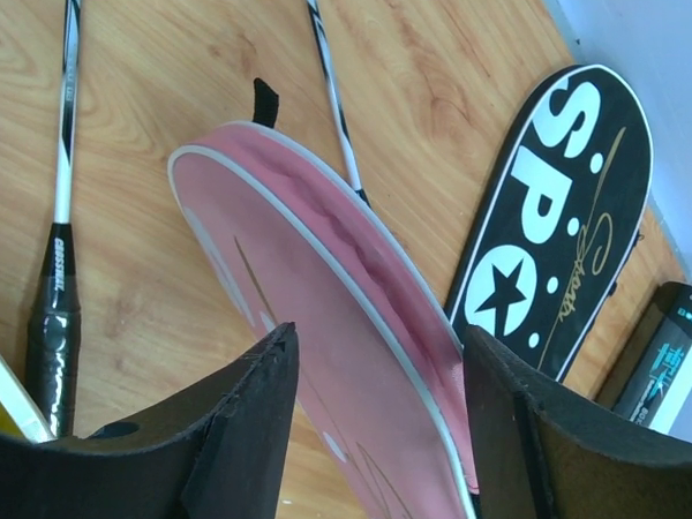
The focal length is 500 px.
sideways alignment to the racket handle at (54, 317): Left by 18 centimeters
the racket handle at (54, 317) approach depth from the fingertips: 7 centimeters
